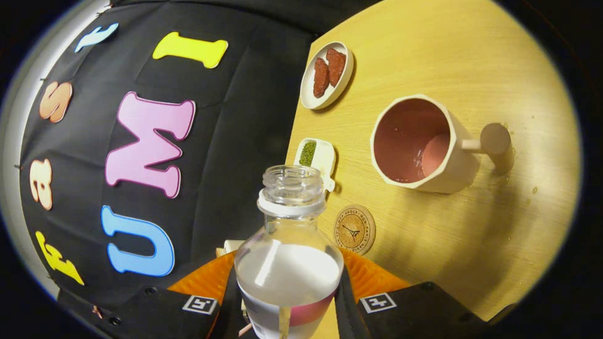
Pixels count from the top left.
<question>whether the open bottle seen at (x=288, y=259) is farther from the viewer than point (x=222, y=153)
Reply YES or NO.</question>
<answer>NO</answer>
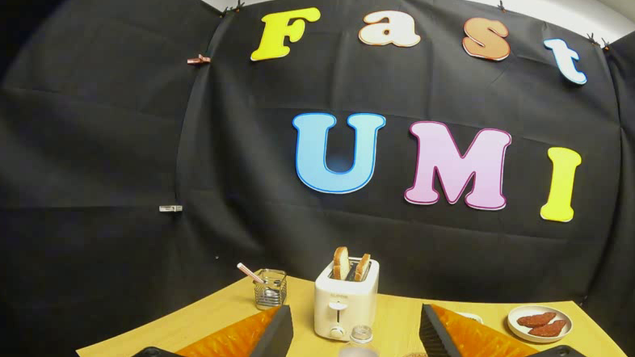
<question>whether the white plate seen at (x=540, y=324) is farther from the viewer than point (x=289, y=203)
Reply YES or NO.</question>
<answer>NO</answer>
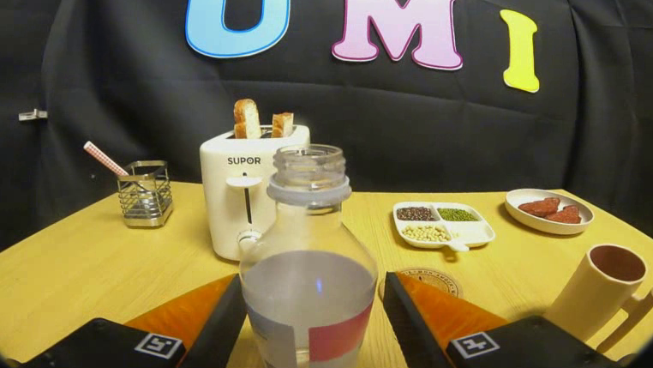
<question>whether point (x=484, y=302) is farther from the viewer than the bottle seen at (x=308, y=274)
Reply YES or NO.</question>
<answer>YES</answer>
